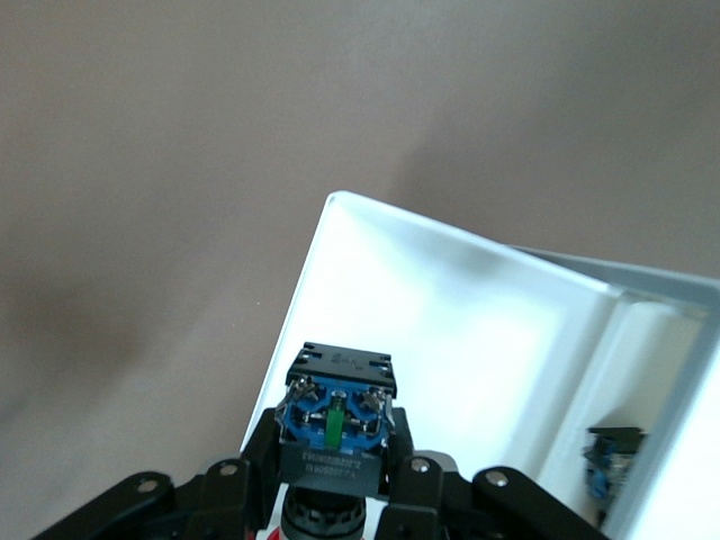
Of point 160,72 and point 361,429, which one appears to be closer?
point 361,429

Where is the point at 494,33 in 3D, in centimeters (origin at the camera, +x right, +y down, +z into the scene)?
(13.0, -23.6, 42.6)

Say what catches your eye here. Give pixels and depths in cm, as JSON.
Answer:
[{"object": "red button", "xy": [335, 406], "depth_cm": 13.9}]

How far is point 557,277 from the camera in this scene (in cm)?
25.4

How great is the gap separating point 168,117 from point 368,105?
19.8 cm

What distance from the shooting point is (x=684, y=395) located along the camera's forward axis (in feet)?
0.587

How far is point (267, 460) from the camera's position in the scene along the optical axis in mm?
130

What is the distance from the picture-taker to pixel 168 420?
470mm

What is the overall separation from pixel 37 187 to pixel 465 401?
451 millimetres

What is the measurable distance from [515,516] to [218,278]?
40.4cm

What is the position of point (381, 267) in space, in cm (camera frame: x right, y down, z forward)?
(1.4, -0.3, 30.6)

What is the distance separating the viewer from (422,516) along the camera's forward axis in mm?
89

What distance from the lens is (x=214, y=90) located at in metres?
0.424

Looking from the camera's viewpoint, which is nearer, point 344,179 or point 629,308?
point 629,308

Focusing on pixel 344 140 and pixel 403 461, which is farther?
pixel 344 140

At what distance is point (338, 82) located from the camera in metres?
0.428

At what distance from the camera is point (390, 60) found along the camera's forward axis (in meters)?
0.427

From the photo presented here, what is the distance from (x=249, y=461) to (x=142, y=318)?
387 mm
